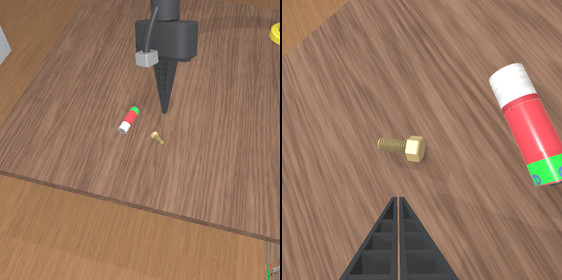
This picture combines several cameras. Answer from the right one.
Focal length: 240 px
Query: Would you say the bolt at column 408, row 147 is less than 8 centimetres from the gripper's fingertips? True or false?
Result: True
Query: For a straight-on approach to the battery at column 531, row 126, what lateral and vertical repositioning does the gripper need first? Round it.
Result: Right 7 centimetres; up 4 centimetres
